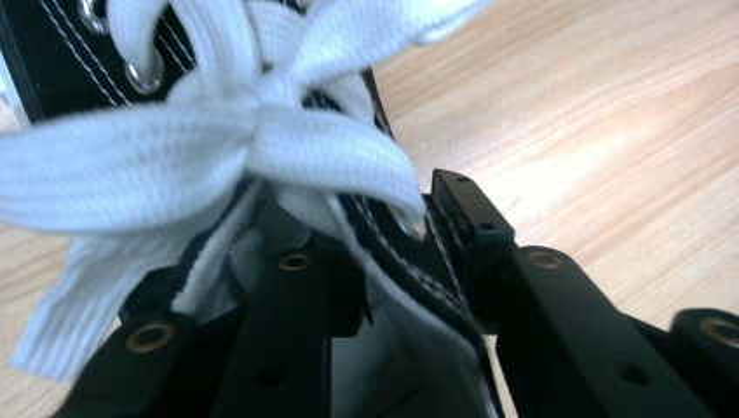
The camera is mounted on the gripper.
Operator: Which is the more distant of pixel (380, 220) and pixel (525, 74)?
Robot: Pixel (525, 74)
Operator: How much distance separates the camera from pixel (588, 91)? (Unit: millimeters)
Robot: 156 millimeters
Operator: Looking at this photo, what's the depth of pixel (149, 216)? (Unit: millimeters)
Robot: 76 millimeters
